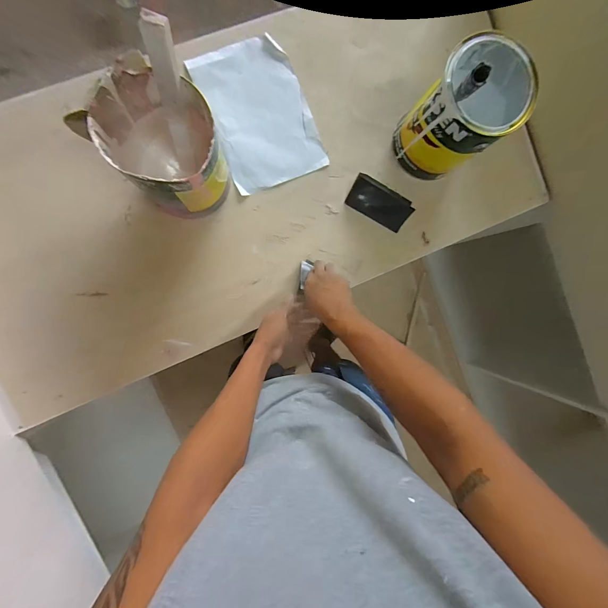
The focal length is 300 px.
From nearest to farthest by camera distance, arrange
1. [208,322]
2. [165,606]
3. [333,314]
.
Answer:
[165,606], [333,314], [208,322]

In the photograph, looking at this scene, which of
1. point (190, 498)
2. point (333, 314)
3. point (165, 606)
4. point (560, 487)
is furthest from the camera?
point (560, 487)

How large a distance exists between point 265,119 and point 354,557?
727 mm

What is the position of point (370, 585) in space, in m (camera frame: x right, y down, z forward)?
(0.047, 0.200, 0.214)

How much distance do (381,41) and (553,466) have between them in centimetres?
148.6

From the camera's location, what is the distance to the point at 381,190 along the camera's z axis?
65.1 cm

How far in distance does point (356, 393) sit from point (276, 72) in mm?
674

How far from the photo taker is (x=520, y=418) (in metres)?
1.222

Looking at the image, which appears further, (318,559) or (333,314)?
(333,314)

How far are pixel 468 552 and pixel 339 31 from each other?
908 millimetres

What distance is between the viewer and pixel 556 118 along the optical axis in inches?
28.05

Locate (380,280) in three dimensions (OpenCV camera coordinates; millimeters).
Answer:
(388, -117, 1520)

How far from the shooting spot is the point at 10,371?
0.599 meters

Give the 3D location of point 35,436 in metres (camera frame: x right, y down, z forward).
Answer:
(-0.563, 0.277, 0.631)

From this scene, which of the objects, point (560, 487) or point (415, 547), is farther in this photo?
point (560, 487)

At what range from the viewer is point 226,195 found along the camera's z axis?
640mm

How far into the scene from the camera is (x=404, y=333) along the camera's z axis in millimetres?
1477

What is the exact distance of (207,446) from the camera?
378 mm

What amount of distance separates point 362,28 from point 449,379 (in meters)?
1.460

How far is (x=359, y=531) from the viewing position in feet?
0.851

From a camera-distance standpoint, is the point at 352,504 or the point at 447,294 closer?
the point at 352,504

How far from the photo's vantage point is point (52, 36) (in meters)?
1.492

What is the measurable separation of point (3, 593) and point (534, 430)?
1.547 metres
